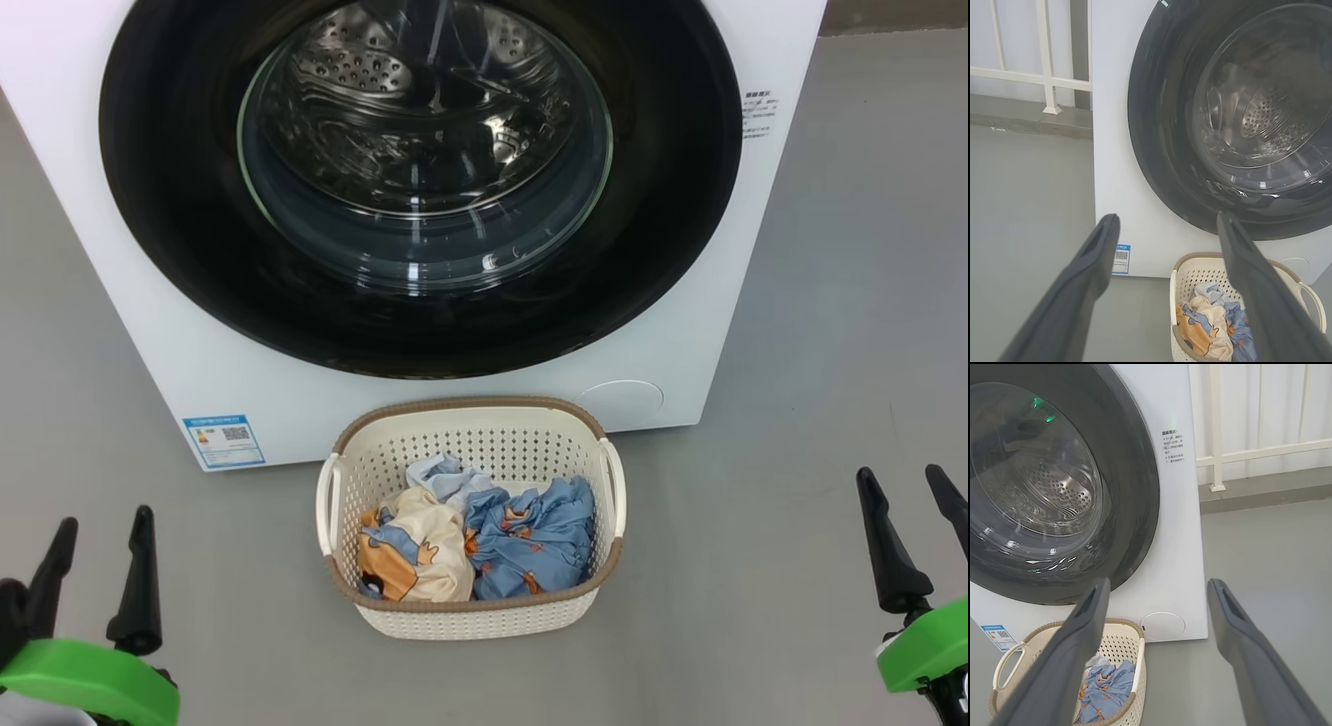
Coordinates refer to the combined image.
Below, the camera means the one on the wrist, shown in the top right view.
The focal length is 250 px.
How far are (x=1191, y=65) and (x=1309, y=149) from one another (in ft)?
0.920

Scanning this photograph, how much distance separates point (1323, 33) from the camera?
1.040ft

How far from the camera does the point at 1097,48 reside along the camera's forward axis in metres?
0.328

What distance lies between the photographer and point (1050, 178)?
0.916m

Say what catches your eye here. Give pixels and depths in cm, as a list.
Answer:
- door (1155, 150): 38.4 cm

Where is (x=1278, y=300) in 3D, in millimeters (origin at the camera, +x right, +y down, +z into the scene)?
(35, 33, 65)

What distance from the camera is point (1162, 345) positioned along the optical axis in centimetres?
50.3

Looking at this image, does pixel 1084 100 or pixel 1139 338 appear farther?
pixel 1084 100

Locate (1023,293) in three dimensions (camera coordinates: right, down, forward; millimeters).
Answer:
(-277, 246, 565)

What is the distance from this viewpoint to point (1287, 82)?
0.380 meters

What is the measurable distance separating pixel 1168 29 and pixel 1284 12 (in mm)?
161

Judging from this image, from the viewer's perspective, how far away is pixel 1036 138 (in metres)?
1.113

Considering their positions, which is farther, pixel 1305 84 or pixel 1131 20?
pixel 1305 84

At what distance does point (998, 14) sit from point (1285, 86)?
1.022 m

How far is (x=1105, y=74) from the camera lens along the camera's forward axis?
0.347m

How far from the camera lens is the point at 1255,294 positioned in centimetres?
7.2

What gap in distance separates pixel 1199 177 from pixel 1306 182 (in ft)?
0.673
